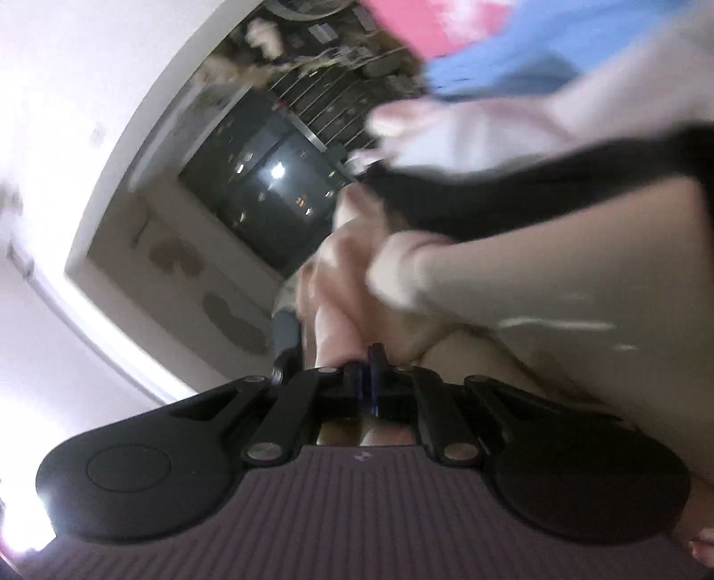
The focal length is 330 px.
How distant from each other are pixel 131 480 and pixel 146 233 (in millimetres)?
3228

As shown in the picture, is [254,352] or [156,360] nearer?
[156,360]

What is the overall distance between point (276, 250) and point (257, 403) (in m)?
3.613

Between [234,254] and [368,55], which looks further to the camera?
[234,254]

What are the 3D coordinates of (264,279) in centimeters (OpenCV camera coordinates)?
(-102.4, 4.4, 343.4)

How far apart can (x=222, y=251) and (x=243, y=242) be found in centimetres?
34.7

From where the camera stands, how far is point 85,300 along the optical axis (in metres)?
1.548

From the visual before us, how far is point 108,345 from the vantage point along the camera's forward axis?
65.93 inches

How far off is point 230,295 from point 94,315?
151.0 cm

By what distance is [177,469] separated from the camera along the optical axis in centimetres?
4.5

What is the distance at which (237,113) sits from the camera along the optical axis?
2.801 meters

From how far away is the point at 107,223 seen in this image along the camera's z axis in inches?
85.61

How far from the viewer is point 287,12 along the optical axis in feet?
3.997

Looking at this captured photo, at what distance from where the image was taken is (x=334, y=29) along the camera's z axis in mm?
1397

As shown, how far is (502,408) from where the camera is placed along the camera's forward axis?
0.228 feet

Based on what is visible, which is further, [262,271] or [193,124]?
[262,271]

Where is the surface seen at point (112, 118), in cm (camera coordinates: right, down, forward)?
(-111.5, -70.7, 105.1)

